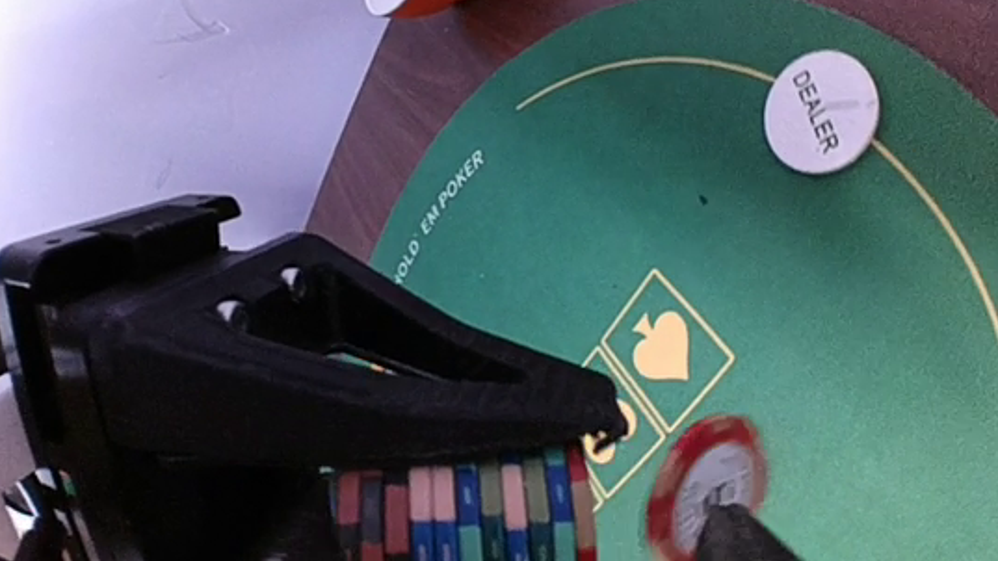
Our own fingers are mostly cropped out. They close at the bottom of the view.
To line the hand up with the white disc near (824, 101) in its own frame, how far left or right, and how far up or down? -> The in-plane displacement from the gripper axis to the white disc near (824, 101) amounts to 11.6 centimetres to the right and 3.9 centimetres up.
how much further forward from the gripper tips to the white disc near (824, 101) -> Along the gripper's pointing direction, the white disc near (824, 101) lies ahead of the fingertips by 14.6 centimetres.
